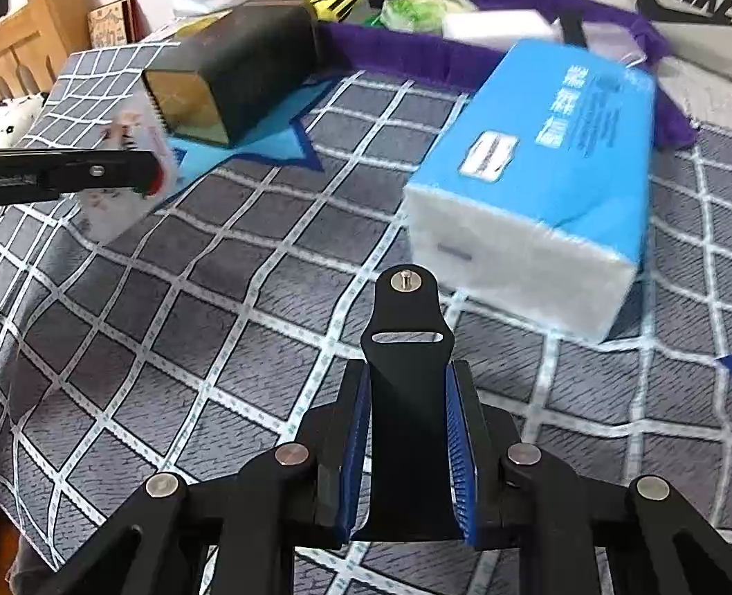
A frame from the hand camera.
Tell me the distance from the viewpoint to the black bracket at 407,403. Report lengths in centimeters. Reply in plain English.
Looks like 11.9 centimetres.

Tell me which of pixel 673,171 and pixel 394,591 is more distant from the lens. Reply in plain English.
That would be pixel 673,171.

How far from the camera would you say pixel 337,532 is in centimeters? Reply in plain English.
Approximately 7.0 centimetres.

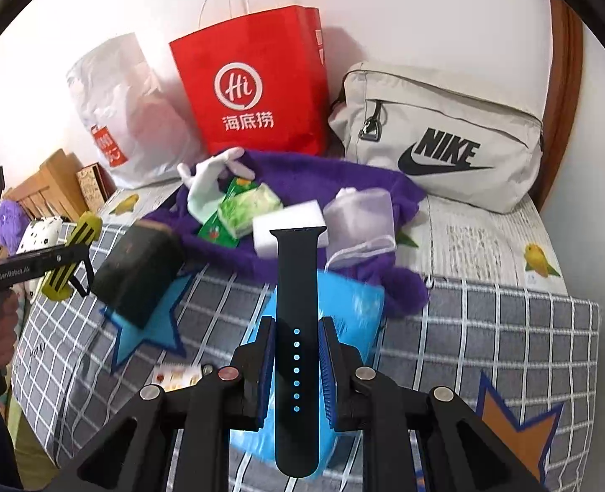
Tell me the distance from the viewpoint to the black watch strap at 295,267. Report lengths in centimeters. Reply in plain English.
Looks like 13.2 centimetres.

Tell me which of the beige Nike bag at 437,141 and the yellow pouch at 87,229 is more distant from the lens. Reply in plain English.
That would be the beige Nike bag.

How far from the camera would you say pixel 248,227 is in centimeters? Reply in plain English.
Approximately 31.1 centimetres.

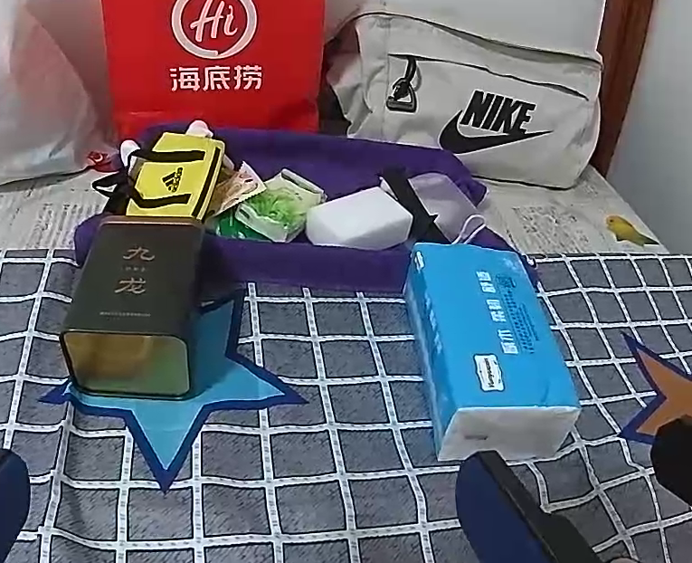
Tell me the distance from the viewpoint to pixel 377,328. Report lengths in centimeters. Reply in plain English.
Looks like 42.3 centimetres.

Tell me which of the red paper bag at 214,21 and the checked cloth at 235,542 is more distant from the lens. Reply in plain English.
That would be the red paper bag.

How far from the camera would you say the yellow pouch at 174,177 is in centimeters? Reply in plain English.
Approximately 45.8 centimetres.

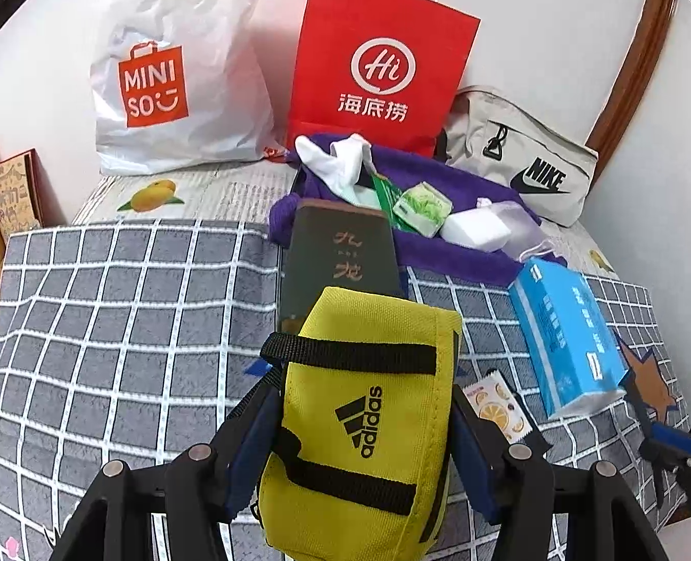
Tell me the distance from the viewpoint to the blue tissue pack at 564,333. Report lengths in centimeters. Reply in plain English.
Looks like 22.6 centimetres.

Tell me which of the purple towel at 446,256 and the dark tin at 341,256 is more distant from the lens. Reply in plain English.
That would be the purple towel.

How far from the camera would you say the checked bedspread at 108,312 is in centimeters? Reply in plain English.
Approximately 21.0 centimetres.

